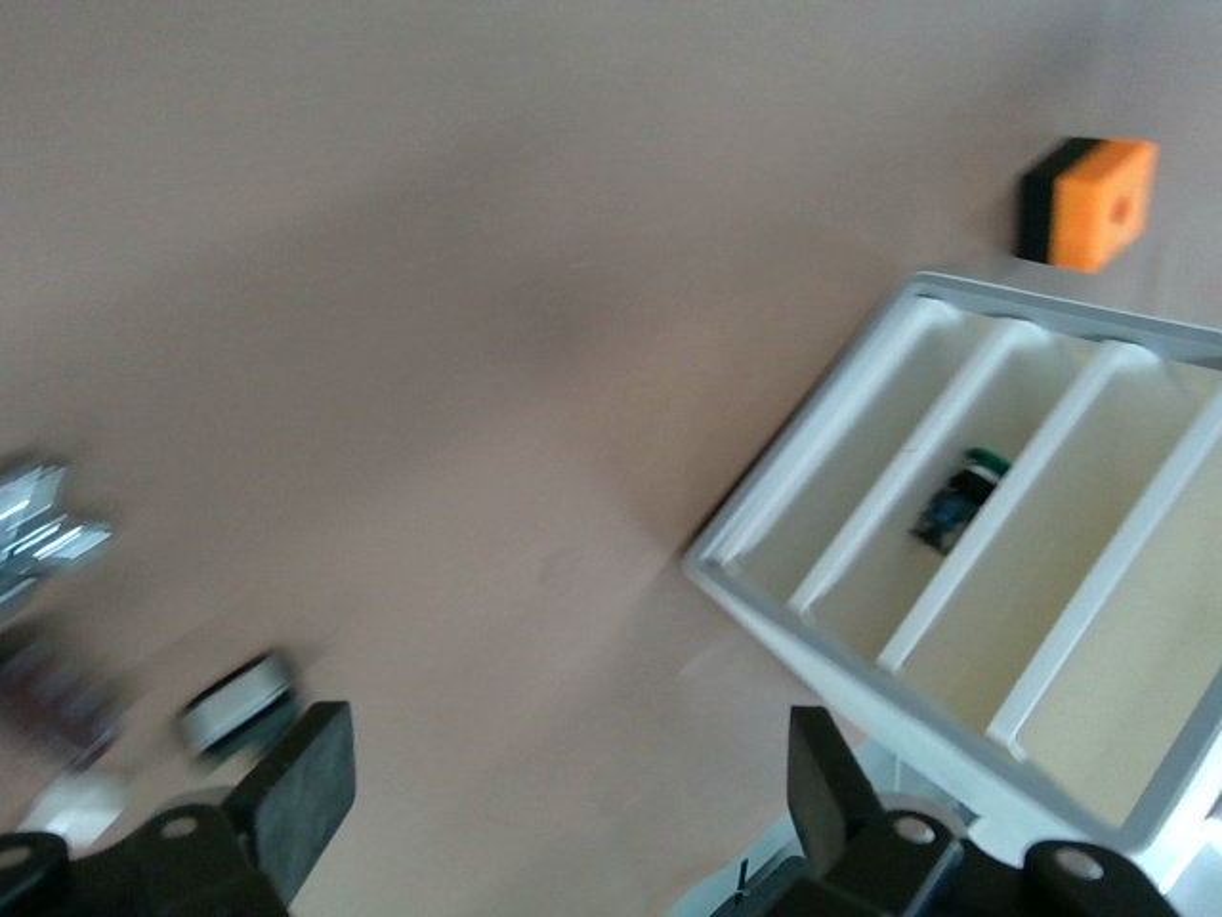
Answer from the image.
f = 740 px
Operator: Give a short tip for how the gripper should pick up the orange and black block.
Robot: Grip it by two opposite sides
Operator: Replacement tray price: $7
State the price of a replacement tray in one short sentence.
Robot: A replacement tray costs $7.
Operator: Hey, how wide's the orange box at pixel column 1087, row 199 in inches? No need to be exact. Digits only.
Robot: 4
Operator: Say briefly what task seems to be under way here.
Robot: Sorting small items into a tray
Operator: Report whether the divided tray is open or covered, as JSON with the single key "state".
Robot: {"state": "open"}
